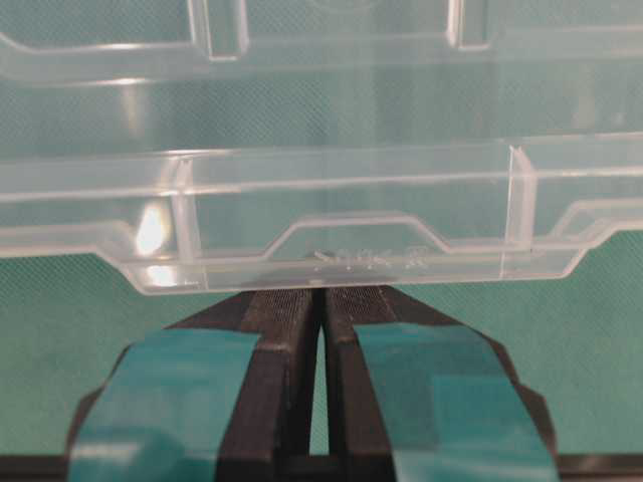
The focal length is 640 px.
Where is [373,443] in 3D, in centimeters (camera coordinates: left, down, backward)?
(-0.7, 2.2, -6.7)

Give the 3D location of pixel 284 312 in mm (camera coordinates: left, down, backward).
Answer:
(4, 12, -102)

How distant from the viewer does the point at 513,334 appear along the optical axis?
0.724 ft

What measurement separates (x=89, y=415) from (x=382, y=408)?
0.106 feet

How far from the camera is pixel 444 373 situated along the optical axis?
3.07 inches

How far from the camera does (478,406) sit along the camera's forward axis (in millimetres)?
71

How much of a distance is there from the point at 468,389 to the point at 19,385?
0.184 m

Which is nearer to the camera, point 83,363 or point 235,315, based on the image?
point 235,315

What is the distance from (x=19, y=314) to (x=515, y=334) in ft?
0.544

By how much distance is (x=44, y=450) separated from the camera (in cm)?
22.2

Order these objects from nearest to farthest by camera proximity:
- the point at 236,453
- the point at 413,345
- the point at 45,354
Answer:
1. the point at 236,453
2. the point at 413,345
3. the point at 45,354

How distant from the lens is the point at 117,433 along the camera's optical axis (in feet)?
0.221

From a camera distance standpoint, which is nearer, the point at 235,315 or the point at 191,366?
the point at 191,366

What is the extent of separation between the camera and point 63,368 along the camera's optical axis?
21.3 cm

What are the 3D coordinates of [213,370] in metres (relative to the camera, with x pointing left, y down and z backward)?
(0.012, 0.016, -0.077)

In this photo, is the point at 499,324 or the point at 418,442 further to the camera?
the point at 499,324

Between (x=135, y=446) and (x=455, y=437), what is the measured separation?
0.109 ft

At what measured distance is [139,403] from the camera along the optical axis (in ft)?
0.235

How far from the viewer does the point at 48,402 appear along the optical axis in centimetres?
21.7

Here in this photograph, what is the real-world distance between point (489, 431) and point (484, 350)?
0.017 metres

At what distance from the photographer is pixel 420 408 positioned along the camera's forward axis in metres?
0.072

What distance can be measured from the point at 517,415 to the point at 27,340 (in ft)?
0.594

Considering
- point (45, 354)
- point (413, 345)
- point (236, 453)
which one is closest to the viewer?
point (236, 453)
